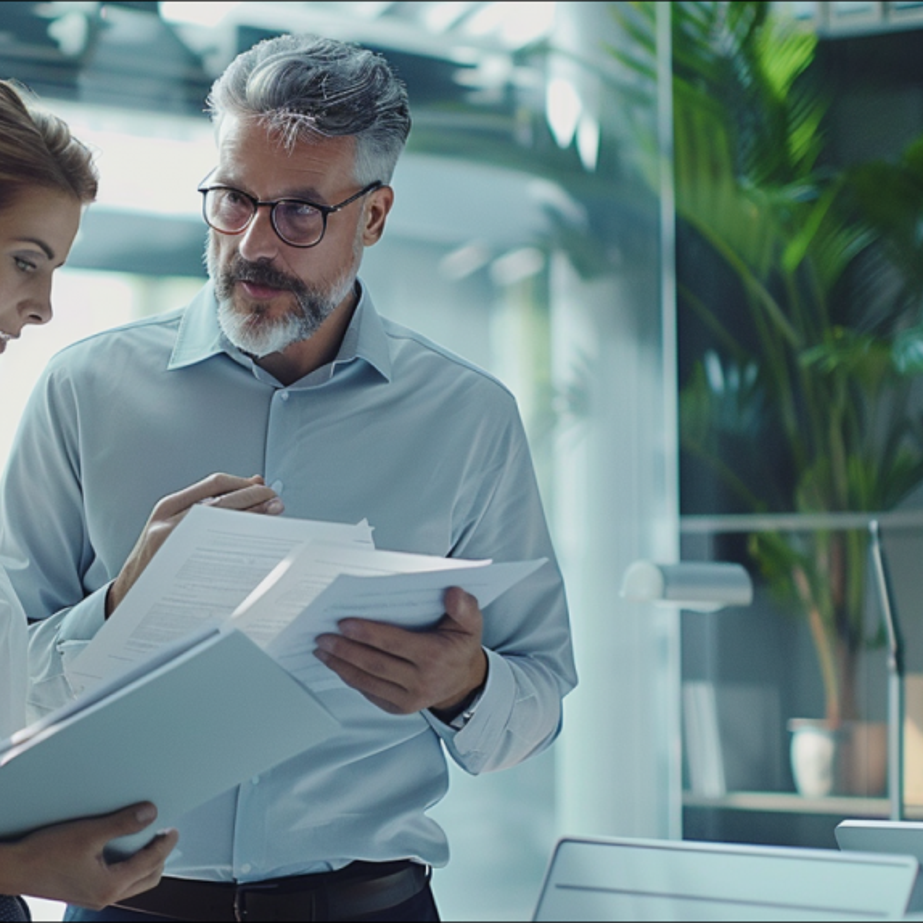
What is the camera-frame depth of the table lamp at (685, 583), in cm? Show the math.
Opposite edges: (620, 585), (753, 588)
Actual size across the view ≈ 28.1 cm
Size in pixels = √((753 − 620)² + (588 − 585)²) = 133 px
Focal length ≈ 1440 px
Distance from the camera = focal length × actual size ÷ size in pixels = 1440 × 28.1 ÷ 133 = 304.2 cm
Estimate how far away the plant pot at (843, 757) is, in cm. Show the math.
Opposite edges: (789, 757), (887, 757)
Actual size across the view ≈ 24.7 cm
Size in pixels = 887 − 789 = 98 px
Distance from the camera = focal length × actual size ÷ size in pixels = 1440 × 24.7 ÷ 98 = 362.9 cm
